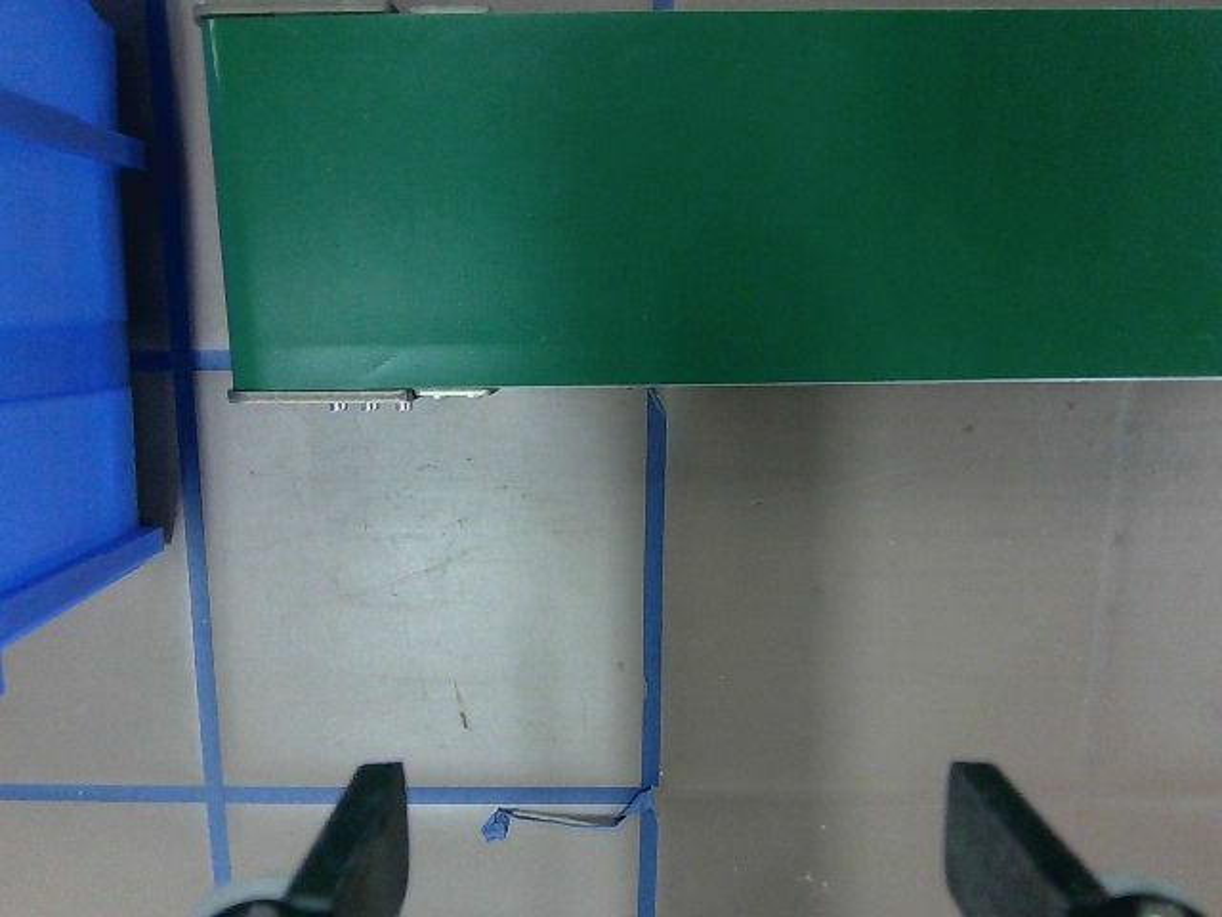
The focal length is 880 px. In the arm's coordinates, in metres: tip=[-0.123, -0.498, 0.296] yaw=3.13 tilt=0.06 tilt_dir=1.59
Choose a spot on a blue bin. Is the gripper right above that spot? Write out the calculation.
Blue bin: at (73, 535)
Spot straight below the gripper: (639, 476)
Offset right in the picture ~ -0.252 m
Offset up in the picture ~ -0.012 m
Picture right, in the arm's axes = (cos(yaw), sin(yaw)) = (cos(3.13), sin(3.13)) = (-1.000, 0.012)
Picture up, in the arm's axes = (-sin(yaw), cos(yaw)) = (-0.012, -1.000)
Move = offset right * picture right + offset up * picture up = -0.252 * (-1.000, 0.012) + (-0.012) * (-0.012, -1.000) = (0.252, 0.009) m
New position = tip + move = (-0.123, -0.498) + (0.252, 0.009) = (0.129, -0.489) m
Length of the move = sqrt(0.252**2 + 0.009**2) = 0.252 m
Lined up (within 0.02 m)? 0.252 >= 0.02, so no
